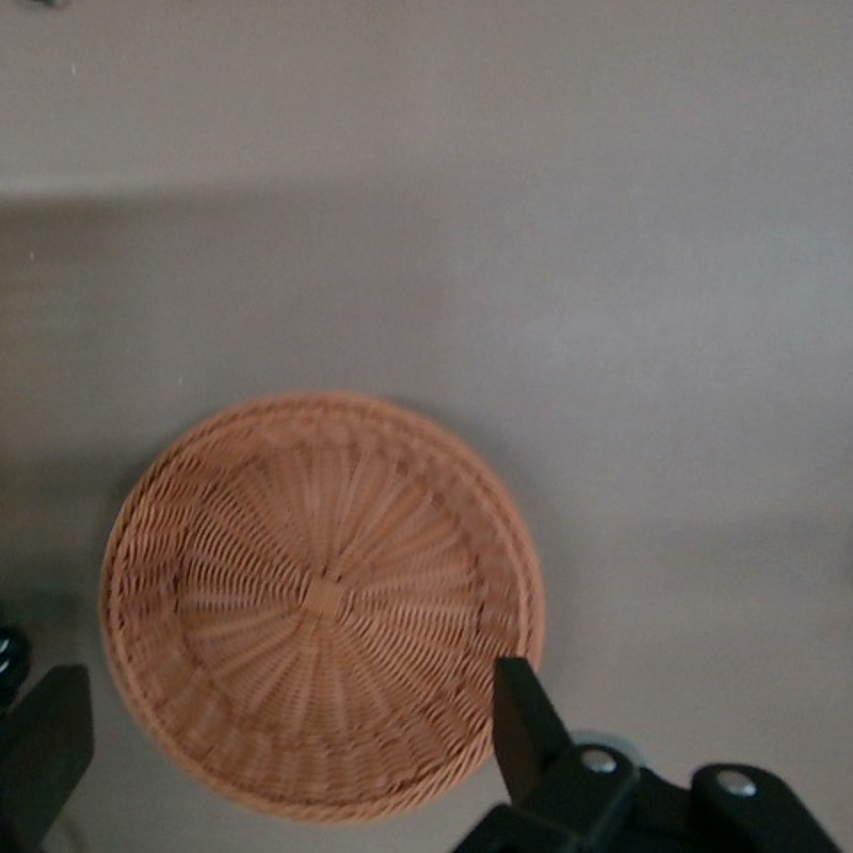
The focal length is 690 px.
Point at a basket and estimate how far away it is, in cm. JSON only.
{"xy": [322, 578], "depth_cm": 49.5}
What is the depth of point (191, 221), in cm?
48.5
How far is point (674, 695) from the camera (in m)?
0.499
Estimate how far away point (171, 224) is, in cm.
48.6
